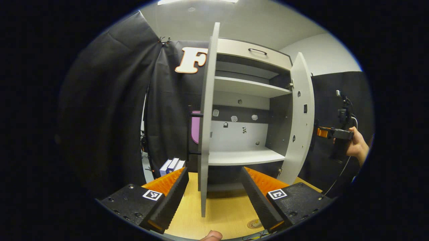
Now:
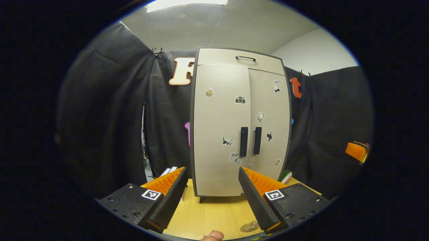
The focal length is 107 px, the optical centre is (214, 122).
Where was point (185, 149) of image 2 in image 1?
[186, 139]
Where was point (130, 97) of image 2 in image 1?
[134, 82]
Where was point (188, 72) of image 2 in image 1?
[195, 61]
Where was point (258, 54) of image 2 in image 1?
[269, 49]
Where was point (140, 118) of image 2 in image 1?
[142, 106]
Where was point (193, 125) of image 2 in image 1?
[204, 111]
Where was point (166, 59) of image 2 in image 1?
[173, 48]
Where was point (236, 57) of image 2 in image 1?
[249, 49]
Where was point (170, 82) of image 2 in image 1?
[176, 70]
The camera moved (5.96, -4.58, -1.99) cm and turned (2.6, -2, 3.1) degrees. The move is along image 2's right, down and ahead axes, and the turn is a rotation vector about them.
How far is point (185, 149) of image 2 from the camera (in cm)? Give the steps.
In image 1: (186, 139)
Lens distortion: too large to triangulate
Estimated depth ≈ 82.8 cm
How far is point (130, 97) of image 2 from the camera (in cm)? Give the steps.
In image 1: (134, 82)
Lens distortion: too large to triangulate
Estimated depth ≈ 56.2 cm
